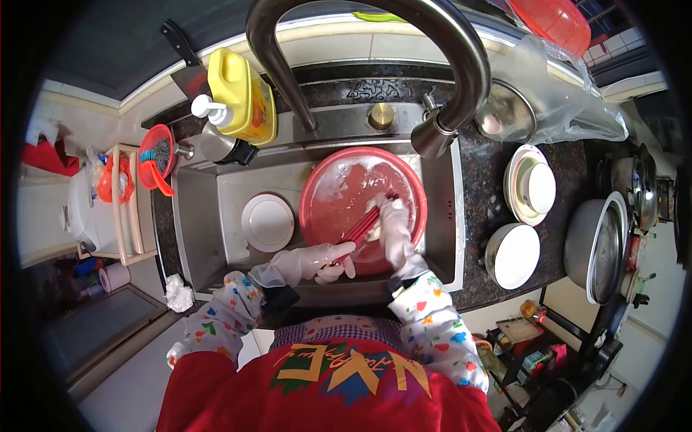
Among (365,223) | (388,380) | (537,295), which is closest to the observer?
(388,380)

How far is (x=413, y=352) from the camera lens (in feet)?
1.08

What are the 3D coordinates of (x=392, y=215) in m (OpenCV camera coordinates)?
(0.076, 0.002, 0.441)

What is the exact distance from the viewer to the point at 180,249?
474mm

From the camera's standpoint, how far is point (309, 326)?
406 millimetres

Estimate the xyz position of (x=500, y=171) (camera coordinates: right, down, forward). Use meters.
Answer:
(0.361, -0.109, 0.457)

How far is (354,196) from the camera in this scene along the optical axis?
1.897 ft

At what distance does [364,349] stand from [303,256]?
0.693ft

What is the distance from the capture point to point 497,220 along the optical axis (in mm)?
454

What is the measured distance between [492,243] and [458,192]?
14.0 centimetres

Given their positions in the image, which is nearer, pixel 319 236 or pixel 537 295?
pixel 319 236

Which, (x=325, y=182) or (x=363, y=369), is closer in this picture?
(x=363, y=369)

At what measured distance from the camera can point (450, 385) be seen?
20.1 cm

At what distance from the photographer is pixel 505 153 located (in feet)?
1.49

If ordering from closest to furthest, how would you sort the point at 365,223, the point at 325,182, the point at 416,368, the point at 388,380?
the point at 388,380
the point at 416,368
the point at 365,223
the point at 325,182

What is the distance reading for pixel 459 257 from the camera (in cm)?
47.7

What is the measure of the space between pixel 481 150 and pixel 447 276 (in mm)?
321

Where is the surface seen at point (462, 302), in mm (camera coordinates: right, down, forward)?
(273, 222, 483)

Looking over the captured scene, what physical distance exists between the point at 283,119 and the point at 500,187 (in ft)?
1.77

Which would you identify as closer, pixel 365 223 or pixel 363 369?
pixel 363 369

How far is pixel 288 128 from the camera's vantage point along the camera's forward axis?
0.45m

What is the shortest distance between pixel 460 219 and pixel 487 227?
7.8cm

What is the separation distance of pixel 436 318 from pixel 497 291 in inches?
11.73
